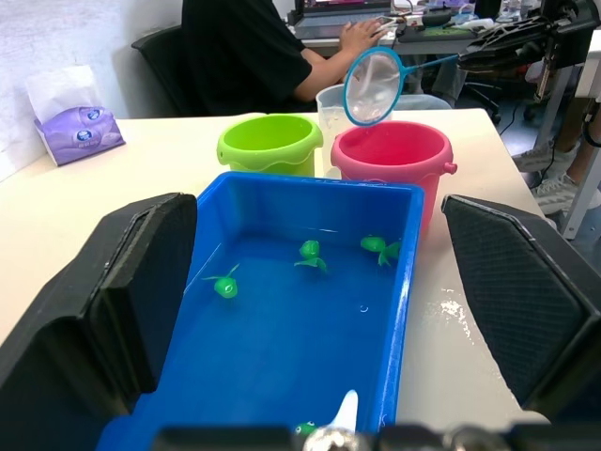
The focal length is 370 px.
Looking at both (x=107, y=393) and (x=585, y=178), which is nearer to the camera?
(x=107, y=393)

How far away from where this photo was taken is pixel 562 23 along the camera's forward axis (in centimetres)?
33.5

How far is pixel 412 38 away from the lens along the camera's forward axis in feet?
3.668

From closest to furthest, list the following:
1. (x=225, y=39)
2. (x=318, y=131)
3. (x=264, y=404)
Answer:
(x=264, y=404) < (x=318, y=131) < (x=225, y=39)

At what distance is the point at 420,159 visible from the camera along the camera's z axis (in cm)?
39.3

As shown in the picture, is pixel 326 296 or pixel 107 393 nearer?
pixel 107 393

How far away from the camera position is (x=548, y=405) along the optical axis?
0.064 m

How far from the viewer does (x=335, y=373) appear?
0.837 feet

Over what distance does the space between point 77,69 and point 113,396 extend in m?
0.754

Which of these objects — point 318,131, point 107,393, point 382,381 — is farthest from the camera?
point 318,131

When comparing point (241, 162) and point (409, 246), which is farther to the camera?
point (241, 162)

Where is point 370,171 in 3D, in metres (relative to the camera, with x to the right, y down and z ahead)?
(0.064, -0.046, 0.329)

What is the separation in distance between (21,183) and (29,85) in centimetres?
17.0

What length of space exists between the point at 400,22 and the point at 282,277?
1215 mm

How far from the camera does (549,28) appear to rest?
34.0cm

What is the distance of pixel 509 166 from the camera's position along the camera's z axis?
43.7 cm

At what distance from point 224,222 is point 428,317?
0.675 feet

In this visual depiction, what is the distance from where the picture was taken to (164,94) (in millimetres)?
974

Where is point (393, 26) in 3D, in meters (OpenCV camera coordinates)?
(0.319, -0.656, 1.231)

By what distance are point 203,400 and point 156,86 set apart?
0.916 meters

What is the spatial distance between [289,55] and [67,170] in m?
0.619

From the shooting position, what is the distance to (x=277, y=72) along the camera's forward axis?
99.0cm

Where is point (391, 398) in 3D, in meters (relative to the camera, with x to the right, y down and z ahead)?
(0.045, 0.086, 0.180)
